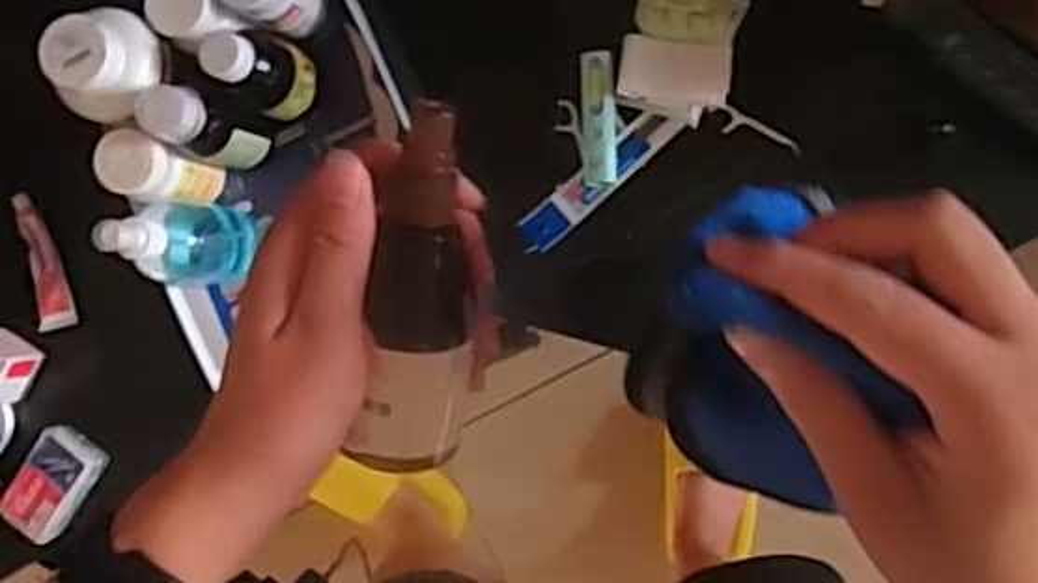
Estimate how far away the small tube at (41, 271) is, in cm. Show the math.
Edge pixels: (26, 193), (55, 331)
True span ≈ 10.8 cm
Span in pixels = sqrt((55 - 26)^2 + (331 - 193)^2) = 141 px
Focal length ≈ 1050 px
Depth = focal length * true span / span in pixels = 1050 * 10.8 / 141 = 80.4 cm
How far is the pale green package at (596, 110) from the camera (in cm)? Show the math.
Edge pixels: (599, 50), (599, 188)
True span ≈ 9.4 cm
Span in pixels = 188 - 50 = 138 px
Depth = focal length * true span / span in pixels = 1050 * 9.4 / 138 = 71.5 cm
